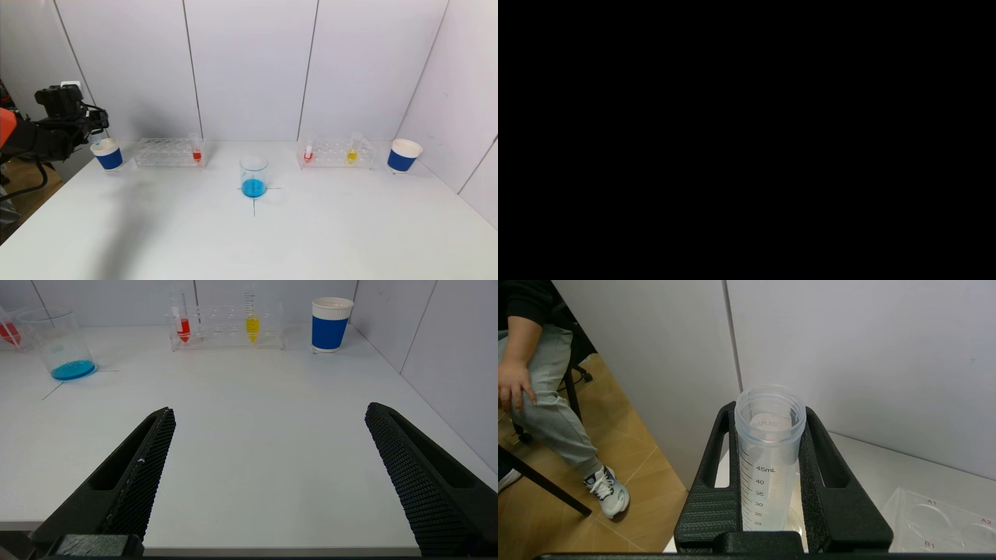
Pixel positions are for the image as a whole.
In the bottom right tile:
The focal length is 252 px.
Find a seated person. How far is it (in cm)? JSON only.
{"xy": [537, 385], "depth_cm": 93.0}
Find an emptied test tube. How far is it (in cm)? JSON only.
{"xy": [768, 451], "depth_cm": 10.9}
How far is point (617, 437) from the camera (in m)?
1.51
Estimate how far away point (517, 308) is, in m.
0.84
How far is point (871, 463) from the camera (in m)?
0.32
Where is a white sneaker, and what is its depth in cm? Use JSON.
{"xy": [609, 492], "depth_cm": 117.7}
